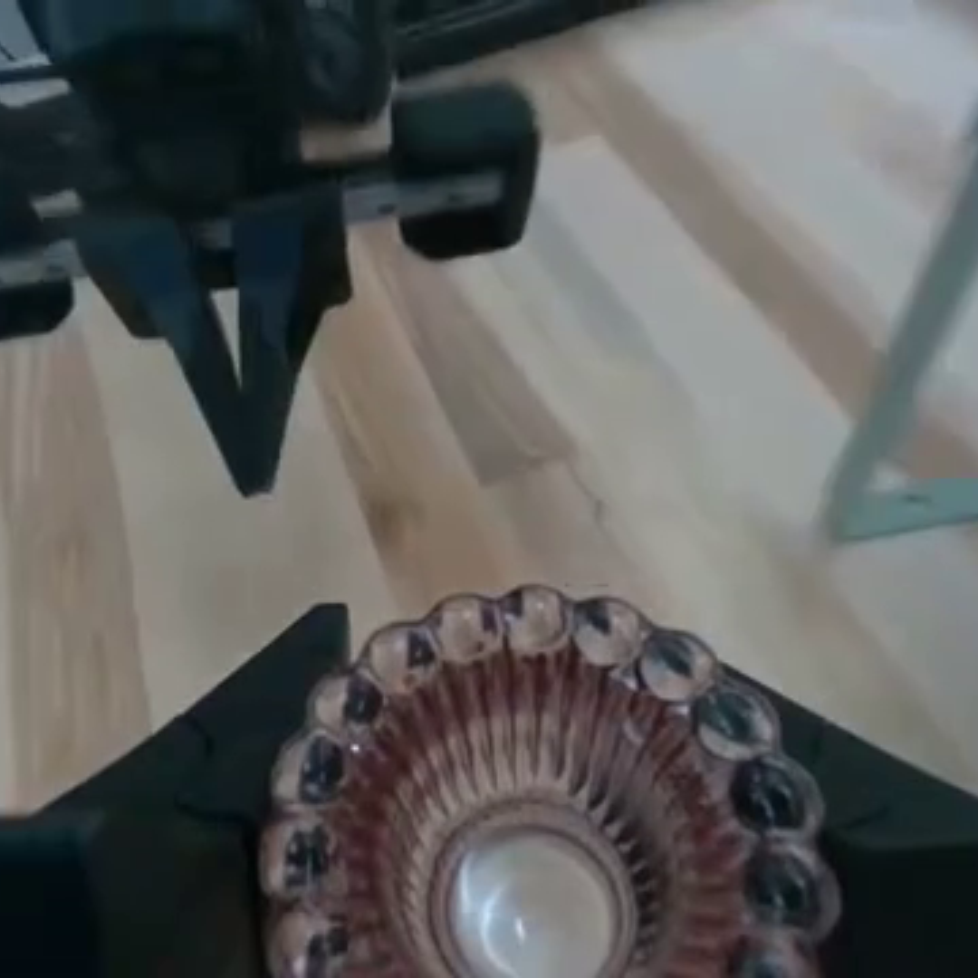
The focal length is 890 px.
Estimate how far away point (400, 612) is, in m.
0.297
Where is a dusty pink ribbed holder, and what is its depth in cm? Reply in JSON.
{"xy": [541, 813], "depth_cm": 7.4}
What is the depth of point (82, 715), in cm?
29.2
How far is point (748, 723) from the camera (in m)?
0.071
